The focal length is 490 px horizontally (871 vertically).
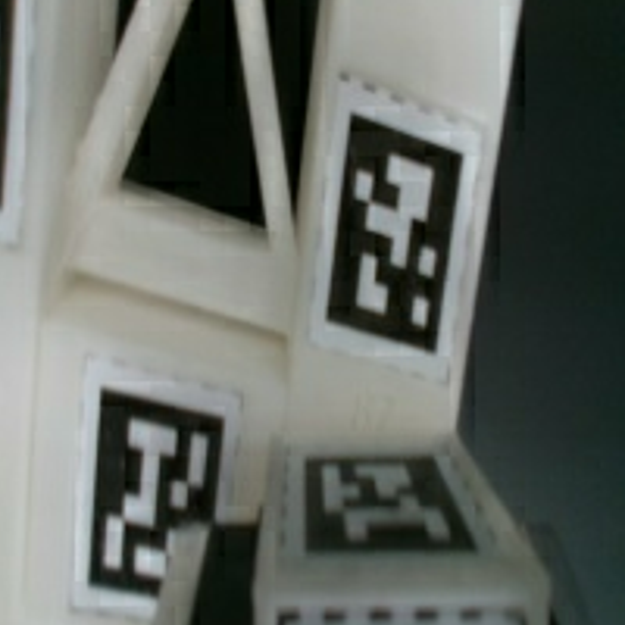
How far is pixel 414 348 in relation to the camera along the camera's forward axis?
84 mm

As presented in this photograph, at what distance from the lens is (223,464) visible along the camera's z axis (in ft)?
0.278

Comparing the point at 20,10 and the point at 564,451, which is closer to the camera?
the point at 20,10

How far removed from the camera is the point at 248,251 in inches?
3.33

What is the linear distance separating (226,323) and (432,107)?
4.0cm

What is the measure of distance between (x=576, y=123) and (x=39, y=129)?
13.5 cm

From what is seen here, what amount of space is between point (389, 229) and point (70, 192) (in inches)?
2.00

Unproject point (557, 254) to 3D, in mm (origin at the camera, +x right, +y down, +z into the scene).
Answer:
(75, -10, 148)

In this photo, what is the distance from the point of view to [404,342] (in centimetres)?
8.3

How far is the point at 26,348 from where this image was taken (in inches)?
3.12

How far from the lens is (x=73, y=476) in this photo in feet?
0.272

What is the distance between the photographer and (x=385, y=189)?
7.8cm

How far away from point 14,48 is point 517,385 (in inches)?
5.62

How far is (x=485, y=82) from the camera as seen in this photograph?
0.076 m

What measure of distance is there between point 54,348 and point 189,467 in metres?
0.023

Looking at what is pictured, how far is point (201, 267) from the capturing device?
84 millimetres

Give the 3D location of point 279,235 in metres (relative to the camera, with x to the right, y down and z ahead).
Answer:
(-0.006, -0.007, 0.085)

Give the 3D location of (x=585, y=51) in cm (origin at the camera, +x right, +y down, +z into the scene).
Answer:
(7.7, -4.1, 13.6)

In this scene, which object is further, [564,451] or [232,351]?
[564,451]

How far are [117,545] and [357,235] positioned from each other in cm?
5.0

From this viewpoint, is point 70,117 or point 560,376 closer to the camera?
point 70,117
